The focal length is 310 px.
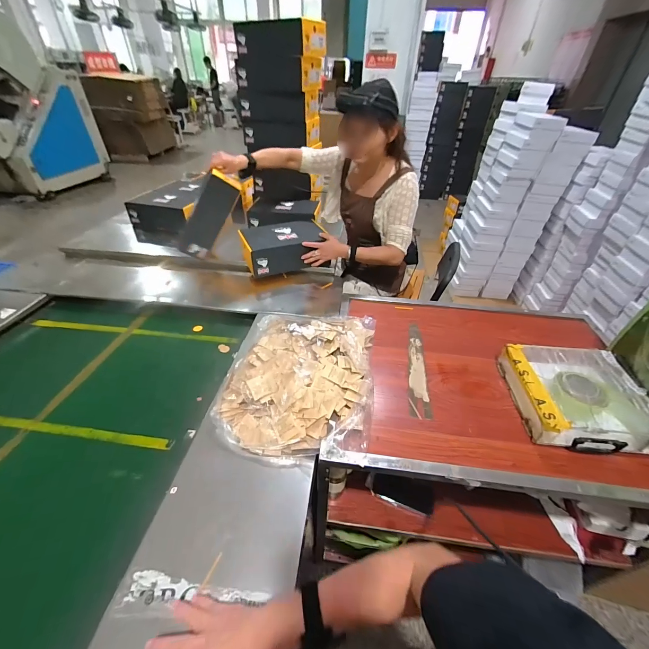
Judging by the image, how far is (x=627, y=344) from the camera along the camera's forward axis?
0.750m

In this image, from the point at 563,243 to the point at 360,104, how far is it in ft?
5.727

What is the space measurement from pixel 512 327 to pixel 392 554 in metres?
0.786

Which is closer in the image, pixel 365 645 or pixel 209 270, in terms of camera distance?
pixel 365 645

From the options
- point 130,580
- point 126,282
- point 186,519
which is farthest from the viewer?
point 126,282

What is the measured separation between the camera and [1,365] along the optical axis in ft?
3.190

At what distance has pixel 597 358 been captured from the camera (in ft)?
2.491

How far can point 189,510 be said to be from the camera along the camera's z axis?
1.854 ft

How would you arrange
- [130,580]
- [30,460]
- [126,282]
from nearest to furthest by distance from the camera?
[130,580] → [30,460] → [126,282]

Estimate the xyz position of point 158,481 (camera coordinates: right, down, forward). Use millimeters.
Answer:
(-348, 329, 643)

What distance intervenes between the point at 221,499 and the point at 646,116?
7.552ft

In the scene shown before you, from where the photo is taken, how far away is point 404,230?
111.5cm

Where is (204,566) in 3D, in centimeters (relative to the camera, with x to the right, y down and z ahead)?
(-19.5, 39.5, 50.2)

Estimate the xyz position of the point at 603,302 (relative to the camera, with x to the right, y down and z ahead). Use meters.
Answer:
(1.386, -0.109, 1.529)

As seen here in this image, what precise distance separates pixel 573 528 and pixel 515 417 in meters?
0.382

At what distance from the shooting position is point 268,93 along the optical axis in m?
1.355

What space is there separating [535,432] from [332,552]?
0.802 metres

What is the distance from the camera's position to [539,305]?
2.151 m

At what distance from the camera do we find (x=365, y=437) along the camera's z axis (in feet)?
2.112

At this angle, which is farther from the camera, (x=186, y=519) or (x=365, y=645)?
(x=365, y=645)

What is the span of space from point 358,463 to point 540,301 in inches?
84.88

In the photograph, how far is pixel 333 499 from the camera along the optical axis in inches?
34.81

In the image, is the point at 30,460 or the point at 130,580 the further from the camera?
the point at 30,460
